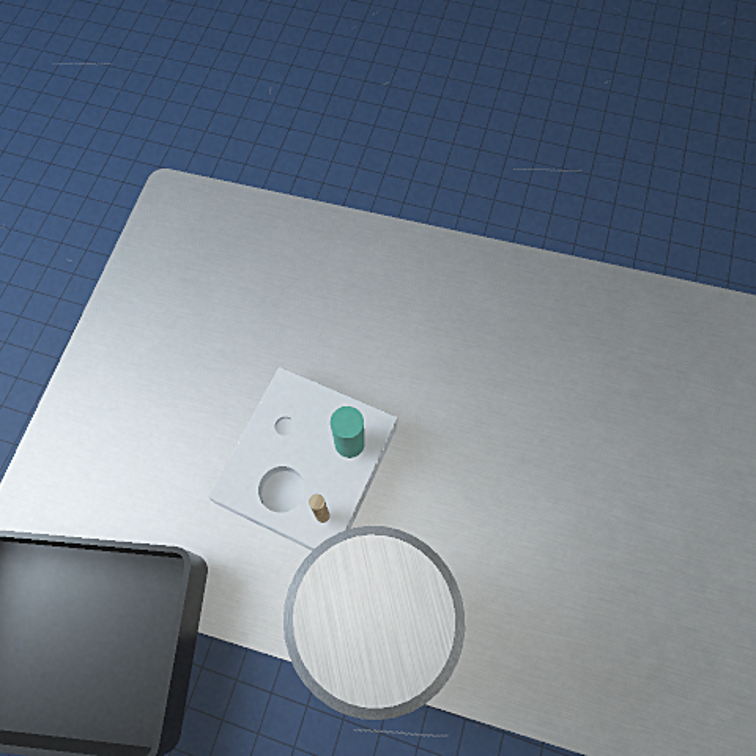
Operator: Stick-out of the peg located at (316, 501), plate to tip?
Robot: 39 mm.
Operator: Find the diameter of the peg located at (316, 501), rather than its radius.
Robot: 8 mm.
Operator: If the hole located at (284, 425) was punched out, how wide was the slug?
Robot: 11 mm.
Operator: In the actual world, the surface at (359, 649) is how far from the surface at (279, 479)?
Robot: 150 mm.
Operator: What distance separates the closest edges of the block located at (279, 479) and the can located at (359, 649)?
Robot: 4 mm.
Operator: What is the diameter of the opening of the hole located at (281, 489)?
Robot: 26 mm.
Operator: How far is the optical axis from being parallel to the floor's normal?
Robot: 22°.
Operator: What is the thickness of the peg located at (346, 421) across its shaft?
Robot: 17 mm.
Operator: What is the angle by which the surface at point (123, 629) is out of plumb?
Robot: 90°.
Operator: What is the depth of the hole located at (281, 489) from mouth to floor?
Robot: 12 mm.
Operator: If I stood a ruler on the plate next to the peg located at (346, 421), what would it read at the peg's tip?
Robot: 39 mm.
